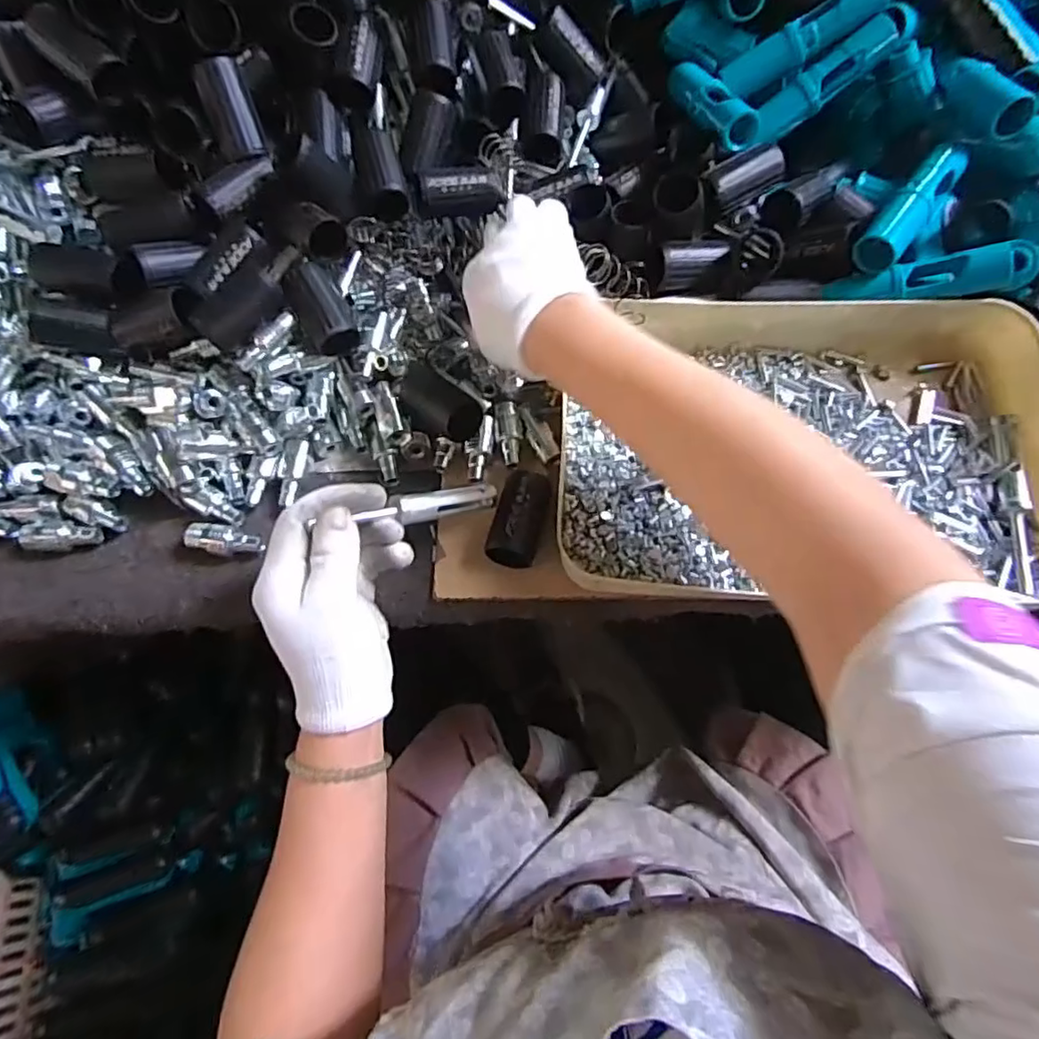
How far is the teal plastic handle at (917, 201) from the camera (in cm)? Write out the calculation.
Opposite edges: (967, 152), (860, 272)
Actual span: about 11.7 cm
Span in the image = sqrt((967 - 860)^2 + (272 - 152)^2) = 161 px
Focal length: about 620 px
Depth = focal length * actual span / span in the image = 620 * 11.7 / 161 = 45.1 cm
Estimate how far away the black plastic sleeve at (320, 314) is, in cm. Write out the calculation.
Opposite edges: (299, 262), (342, 355)
Actual span: about 7.5 cm
Span in the image = sqrt((342 - 299)^2 + (355 - 262)^2) = 102 px
Depth = focal length * actual span / span in the image = 620 * 7.5 / 102 = 45.6 cm
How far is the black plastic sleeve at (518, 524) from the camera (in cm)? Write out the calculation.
Opposite edges: (534, 470), (505, 567)
Actual span: about 6.9 cm
Span in the image = sqrt((534 - 505)^2 + (567 - 470)^2) = 101 px
Depth = focal length * actual span / span in the image = 620 * 6.9 / 101 = 42.4 cm
